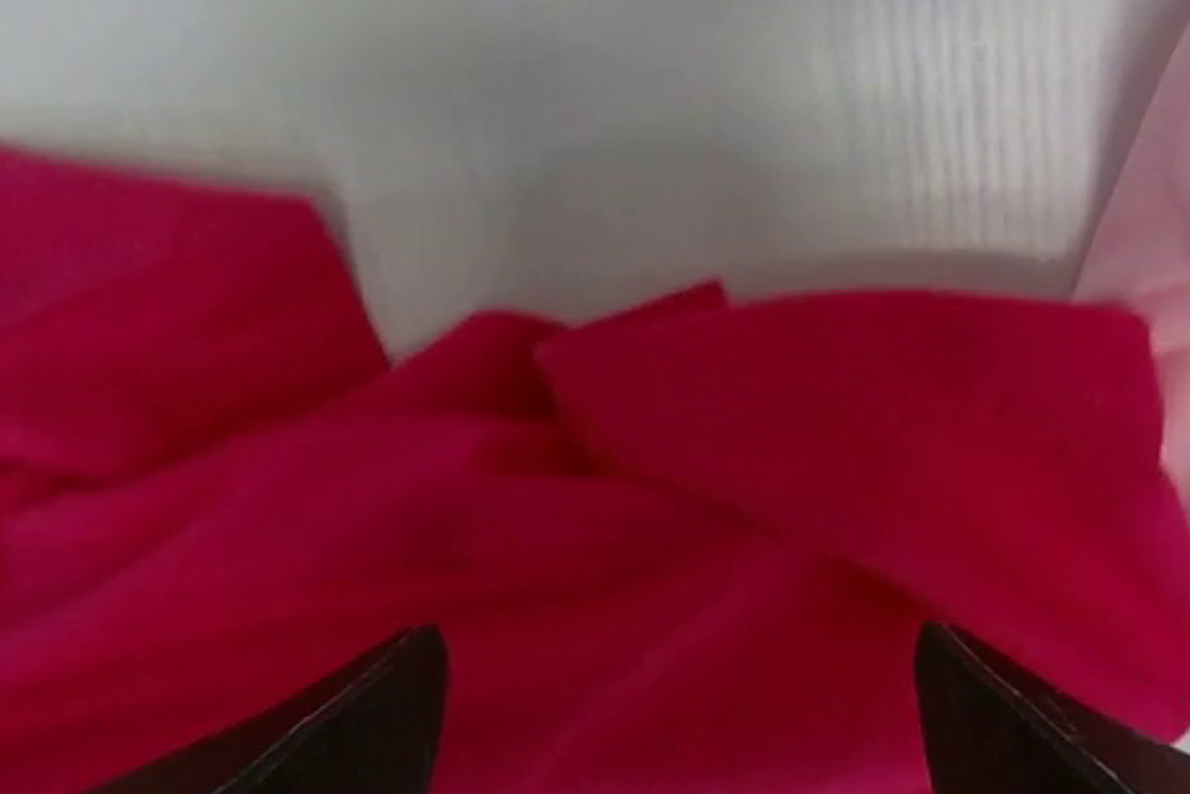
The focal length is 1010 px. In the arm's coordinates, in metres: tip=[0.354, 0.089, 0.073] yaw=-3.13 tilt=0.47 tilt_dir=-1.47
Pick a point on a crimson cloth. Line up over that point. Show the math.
Crimson cloth: pixel (156, 490)
Going straight down, the gripper lands at: (690, 537)
Gap right in the picture: about -0.099 m
Gap up in the picture: about 0.008 m
Picture right, in the arm's axes = (cos(yaw), sin(yaw)) = (cos(-3.13), sin(-3.13)) = (-1.000, -0.012)
Picture up, in the arm's axes = (-sin(yaw), cos(yaw)) = (0.012, -1.000)
Move = gap right * picture right + gap up * picture up = -0.099 * (-1.000, -0.012) + 0.008 * (0.012, -1.000) = (0.099, -0.007) m
New position = tip + move = (0.354, 0.089) + (0.099, -0.007) = (0.453, 0.082) m
Length of the move = sqrt(0.099^2 + (-0.007)^2) = 0.099 m
Lined up before the move (within 0.02 m)? 0.099 >= 0.02, so no
